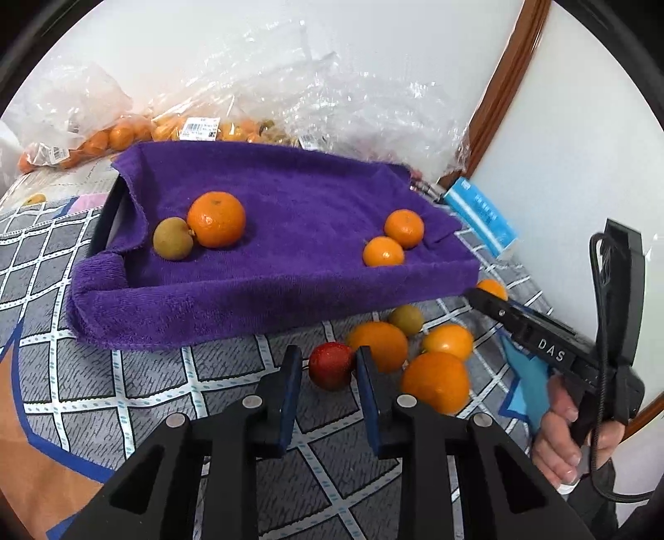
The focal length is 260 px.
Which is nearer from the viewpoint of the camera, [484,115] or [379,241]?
[379,241]

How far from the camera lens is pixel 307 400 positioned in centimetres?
12.2

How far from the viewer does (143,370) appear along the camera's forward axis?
0.319ft

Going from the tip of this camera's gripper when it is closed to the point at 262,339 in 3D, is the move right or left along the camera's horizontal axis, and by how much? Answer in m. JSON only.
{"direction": "left", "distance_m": 0.035}

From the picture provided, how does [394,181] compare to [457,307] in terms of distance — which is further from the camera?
[394,181]

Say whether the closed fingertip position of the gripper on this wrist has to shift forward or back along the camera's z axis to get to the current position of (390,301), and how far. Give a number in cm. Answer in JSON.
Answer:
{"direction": "forward", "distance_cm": 5.1}

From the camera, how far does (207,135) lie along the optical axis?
0.266m

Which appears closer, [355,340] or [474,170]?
[355,340]

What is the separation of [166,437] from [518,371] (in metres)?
0.279

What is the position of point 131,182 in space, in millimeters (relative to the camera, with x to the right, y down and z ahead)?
(-146, -79, 135)

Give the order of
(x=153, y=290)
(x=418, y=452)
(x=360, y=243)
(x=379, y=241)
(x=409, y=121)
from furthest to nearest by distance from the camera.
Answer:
(x=409, y=121) → (x=360, y=243) → (x=379, y=241) → (x=153, y=290) → (x=418, y=452)

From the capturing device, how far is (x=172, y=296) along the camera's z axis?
0.315ft

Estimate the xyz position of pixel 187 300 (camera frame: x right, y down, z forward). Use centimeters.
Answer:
(-6.2, 0.5, 10.0)

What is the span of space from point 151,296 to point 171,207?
12.5 centimetres

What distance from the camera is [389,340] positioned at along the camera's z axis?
13.6cm

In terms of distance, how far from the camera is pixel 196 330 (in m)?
0.112

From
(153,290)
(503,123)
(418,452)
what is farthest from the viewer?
(503,123)

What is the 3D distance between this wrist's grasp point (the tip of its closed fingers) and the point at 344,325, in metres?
0.036

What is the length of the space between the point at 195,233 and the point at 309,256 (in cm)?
8.6

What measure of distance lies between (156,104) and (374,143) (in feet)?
1.135

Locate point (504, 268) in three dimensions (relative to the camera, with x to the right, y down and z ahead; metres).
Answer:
(0.288, -0.034, 0.344)

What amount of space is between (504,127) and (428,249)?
569 mm

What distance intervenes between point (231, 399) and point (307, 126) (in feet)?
1.153

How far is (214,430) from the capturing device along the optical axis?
0.065 m

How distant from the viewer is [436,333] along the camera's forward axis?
165 mm

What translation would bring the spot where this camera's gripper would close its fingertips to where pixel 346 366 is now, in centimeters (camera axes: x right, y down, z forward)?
(0.9, 0.1, -1.7)

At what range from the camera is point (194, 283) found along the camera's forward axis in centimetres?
10.3
